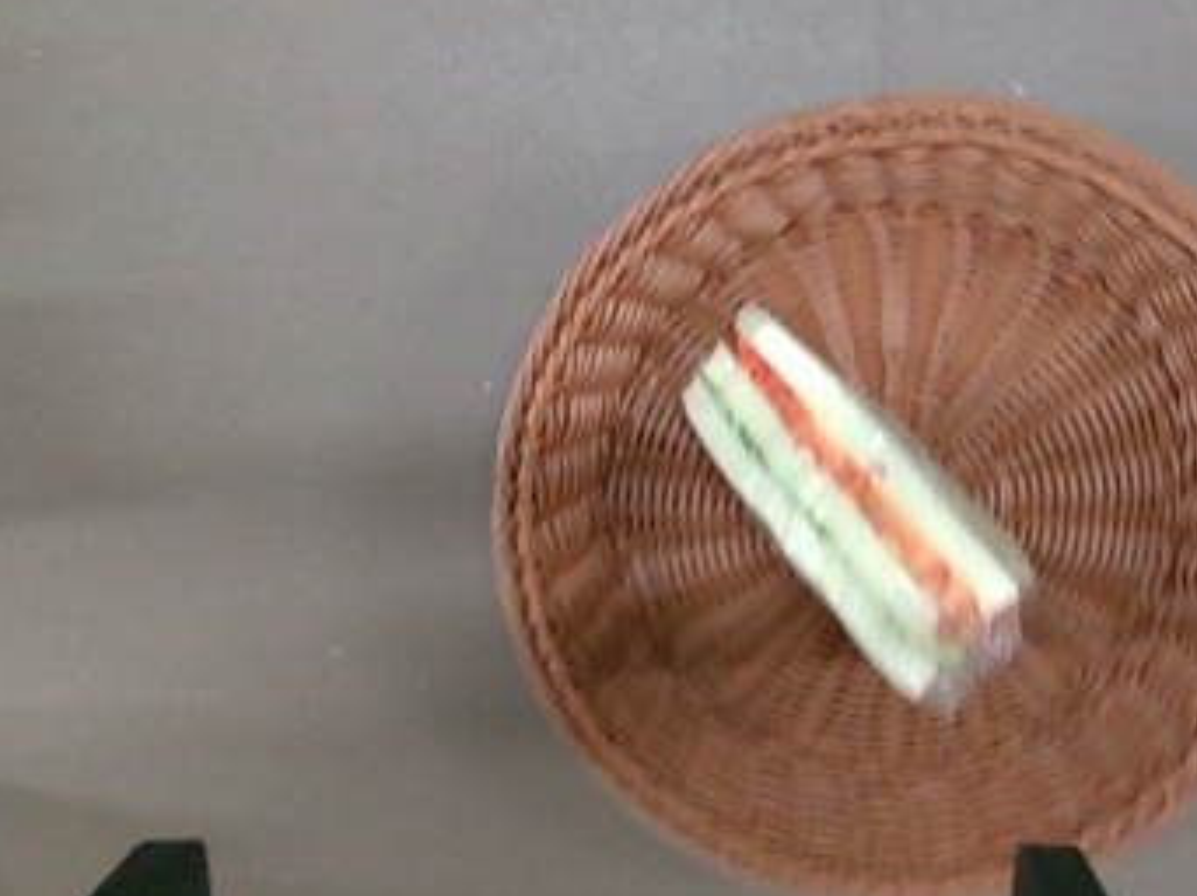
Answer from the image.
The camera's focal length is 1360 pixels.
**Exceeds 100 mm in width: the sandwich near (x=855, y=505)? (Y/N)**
N

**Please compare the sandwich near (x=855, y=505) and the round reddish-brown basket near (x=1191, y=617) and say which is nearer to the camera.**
That would be the sandwich.

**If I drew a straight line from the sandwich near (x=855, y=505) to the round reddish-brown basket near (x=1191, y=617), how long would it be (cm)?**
Best guess: 16.0 cm.

